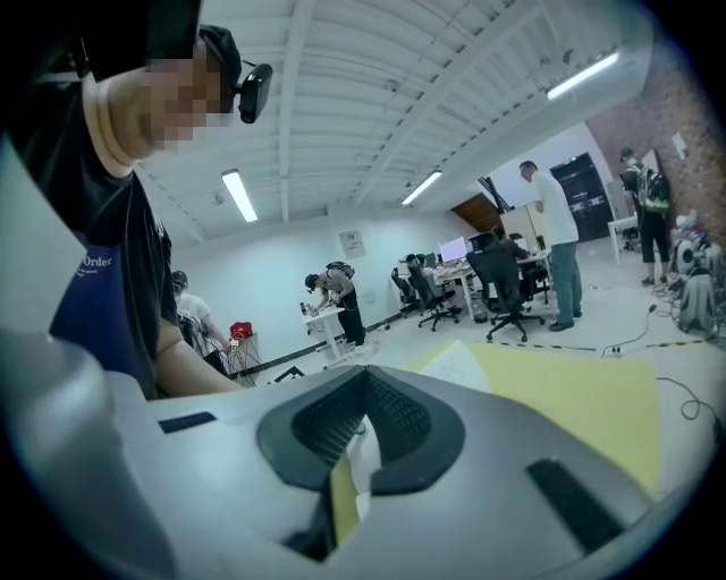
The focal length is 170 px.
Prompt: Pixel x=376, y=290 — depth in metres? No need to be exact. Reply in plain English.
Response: Close to 3.8 meters.

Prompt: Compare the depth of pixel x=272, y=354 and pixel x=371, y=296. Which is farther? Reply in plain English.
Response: Pixel x=371, y=296 is further.

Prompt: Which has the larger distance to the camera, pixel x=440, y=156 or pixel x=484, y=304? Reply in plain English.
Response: pixel x=440, y=156

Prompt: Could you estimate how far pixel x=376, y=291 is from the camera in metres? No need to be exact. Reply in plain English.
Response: Roughly 3.8 meters from the viewpoint.

